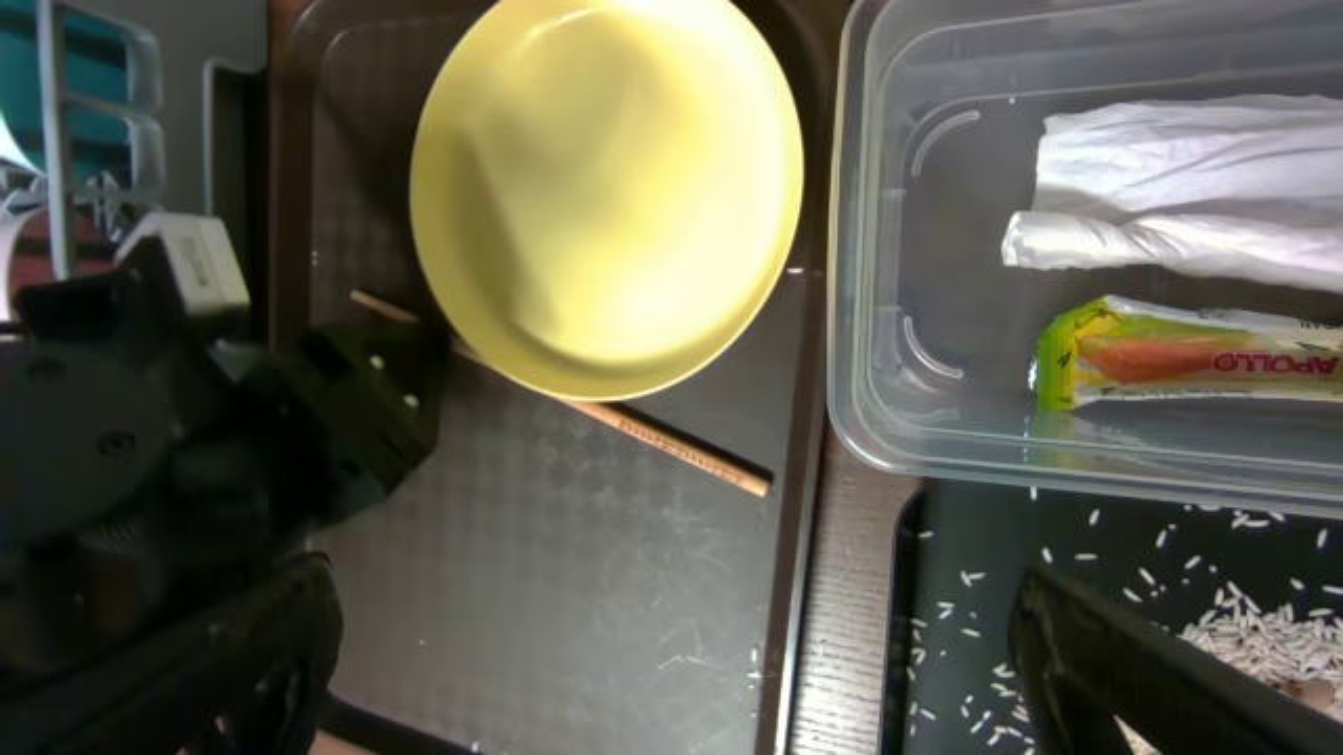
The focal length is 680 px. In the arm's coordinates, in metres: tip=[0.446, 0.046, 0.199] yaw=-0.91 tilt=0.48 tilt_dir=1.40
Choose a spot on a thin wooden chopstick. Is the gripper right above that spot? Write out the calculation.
Thin wooden chopstick: pixel (603, 412)
Spot straight below the gripper: (827, 422)
Offset right in the picture: about -0.103 m
Offset up in the picture: about -0.001 m
Picture right, in the arm's axes = (cos(yaw), sin(yaw)) = (cos(-0.91), sin(-0.91)) = (0.614, -0.790)
Picture up, in the arm's axes = (-sin(yaw), cos(yaw)) = (0.790, 0.614)
Move = offset right * picture right + offset up * picture up = -0.103 * (0.614, -0.790) + (-0.001) * (0.790, 0.614) = (-0.064, 0.081) m
Goal = tip + move = (0.446, 0.046) + (-0.064, 0.081) = (0.382, 0.127) m
Distance to move = sqrt((-0.064)^2 + 0.081^2) = 0.103 m
Lined up (within 0.02 m)? 0.103 >= 0.02, so no
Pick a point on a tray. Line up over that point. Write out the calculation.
Tray: pixel (567, 577)
Spot straight below the gripper: (827, 422)
Offset right in the picture: about -0.125 m
Offset up in the picture: about -0.086 m
Picture right, in the arm's axes = (cos(yaw), sin(yaw)) = (cos(-0.91), sin(-0.91)) = (0.614, -0.790)
Picture up, in the arm's axes = (-sin(yaw), cos(yaw)) = (0.790, 0.614)
Move = offset right * picture right + offset up * picture up = -0.125 * (0.614, -0.790) + (-0.086) * (0.790, 0.614) = (-0.145, 0.046) m
Goal = tip + move = (0.446, 0.046) + (-0.145, 0.046) = (0.301, 0.092) m
Distance to move = sqrt((-0.145)^2 + 0.046^2) = 0.152 m
Lined up already (within 0.02 m)? 0.152 >= 0.02, so no
